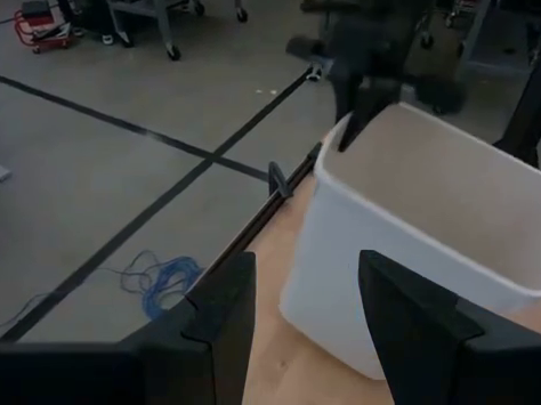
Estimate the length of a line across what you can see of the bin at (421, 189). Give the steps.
Actual span ≈ 17.5 cm
Edges: (312, 200), (520, 307)
Span in the image = √((520 − 312)² + (307 − 200)²) = 234 px
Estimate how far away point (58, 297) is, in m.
1.612
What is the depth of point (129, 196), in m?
2.081
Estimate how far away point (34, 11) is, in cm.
341.8
